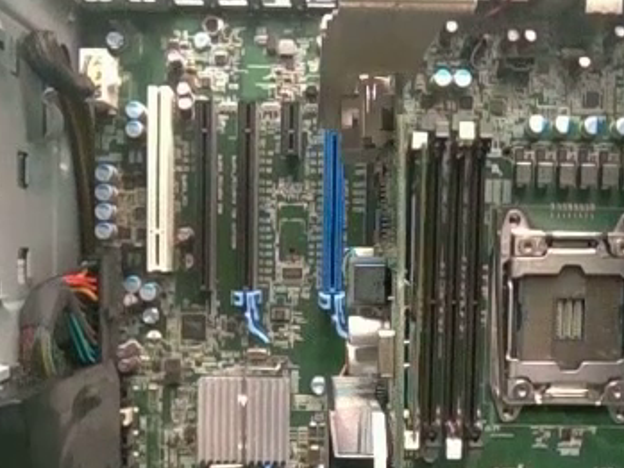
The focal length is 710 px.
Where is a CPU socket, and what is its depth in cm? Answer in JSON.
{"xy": [571, 290], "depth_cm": 34.0}
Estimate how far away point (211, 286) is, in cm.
33.8
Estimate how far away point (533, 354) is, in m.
0.341
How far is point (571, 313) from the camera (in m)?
0.341
